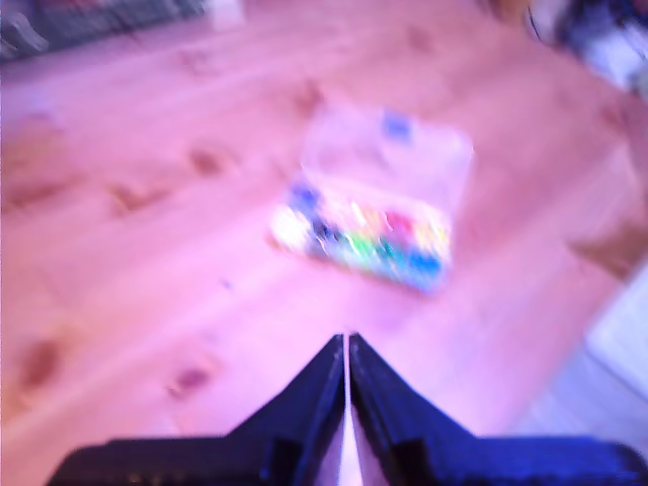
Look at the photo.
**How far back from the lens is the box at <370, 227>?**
approx. 34.2 cm

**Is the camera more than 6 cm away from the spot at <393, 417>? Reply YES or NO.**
YES

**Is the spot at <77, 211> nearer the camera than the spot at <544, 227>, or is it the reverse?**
the spot at <77, 211>

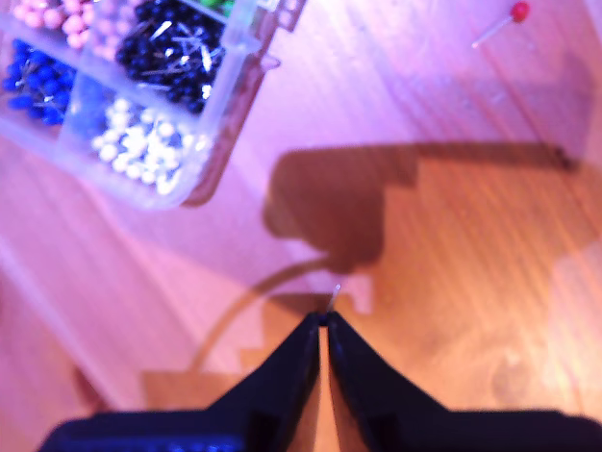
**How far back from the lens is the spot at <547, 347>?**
approx. 12.5 cm

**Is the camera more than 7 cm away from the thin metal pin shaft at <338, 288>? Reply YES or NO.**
YES

